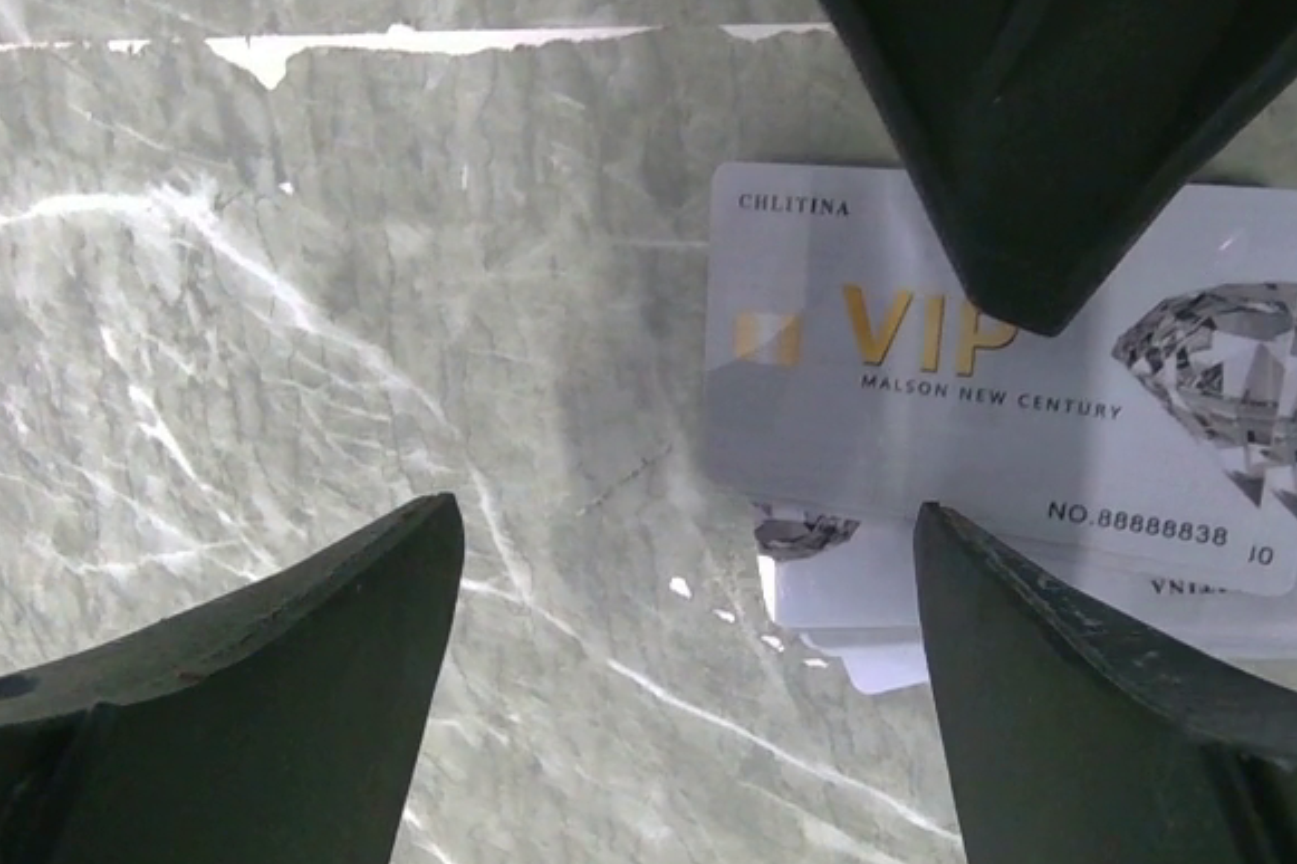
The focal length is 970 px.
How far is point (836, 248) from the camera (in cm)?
15.1
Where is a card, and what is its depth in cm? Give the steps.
Location: (1086, 438)
Edge pixels: (707, 362), (1279, 392)
Apparent size = sqrt((1279 - 707)^2 + (392 - 362)^2) = 573 px
Real size ≈ 8.5 cm
Distance from the camera = focal length * real size / apparent size = 970 * 8.5 / 573 = 14.4 cm
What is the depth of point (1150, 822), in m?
0.069
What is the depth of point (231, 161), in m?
0.204
